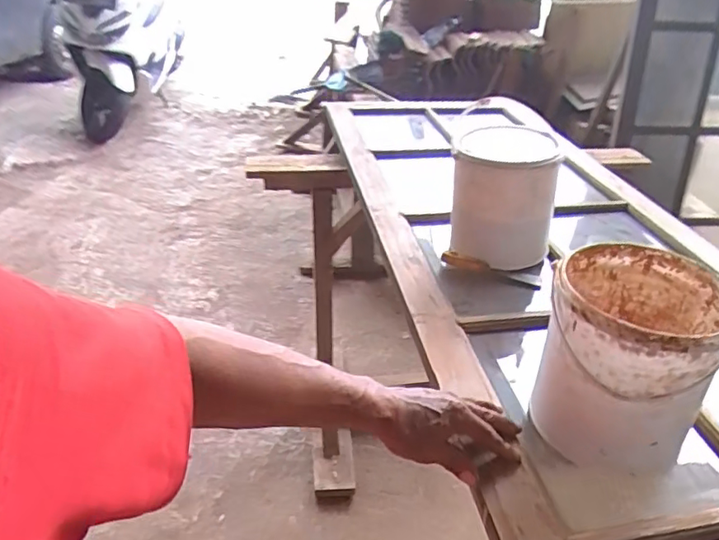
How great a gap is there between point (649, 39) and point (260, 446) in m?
1.973

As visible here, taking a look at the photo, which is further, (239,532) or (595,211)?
(239,532)

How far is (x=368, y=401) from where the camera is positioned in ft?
1.734

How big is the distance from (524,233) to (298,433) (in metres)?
1.047

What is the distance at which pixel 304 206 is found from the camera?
2690 millimetres

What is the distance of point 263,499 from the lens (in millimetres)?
1547

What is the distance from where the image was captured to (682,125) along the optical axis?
2.036 m

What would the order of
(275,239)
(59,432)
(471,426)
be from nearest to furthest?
(59,432), (471,426), (275,239)

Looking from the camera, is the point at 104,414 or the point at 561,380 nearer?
the point at 104,414

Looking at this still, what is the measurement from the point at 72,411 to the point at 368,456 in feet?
4.708

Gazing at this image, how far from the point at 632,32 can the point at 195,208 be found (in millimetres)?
2078

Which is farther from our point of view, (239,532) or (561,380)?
(239,532)

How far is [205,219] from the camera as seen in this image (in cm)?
271.0

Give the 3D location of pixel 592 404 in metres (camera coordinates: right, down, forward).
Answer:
(0.235, 0.135, 0.561)

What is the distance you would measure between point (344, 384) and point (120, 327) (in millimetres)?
229

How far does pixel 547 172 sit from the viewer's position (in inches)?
34.12

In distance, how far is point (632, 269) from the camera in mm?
659

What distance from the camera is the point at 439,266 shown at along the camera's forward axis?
0.966 meters

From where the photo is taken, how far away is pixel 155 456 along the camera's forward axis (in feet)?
1.148

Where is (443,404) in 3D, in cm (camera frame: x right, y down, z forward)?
(8.5, 13.6, 57.1)

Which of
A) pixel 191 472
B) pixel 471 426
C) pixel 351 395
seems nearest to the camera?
pixel 351 395

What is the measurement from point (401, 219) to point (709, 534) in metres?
0.721

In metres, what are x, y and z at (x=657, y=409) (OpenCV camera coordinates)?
(0.289, 0.136, 0.535)
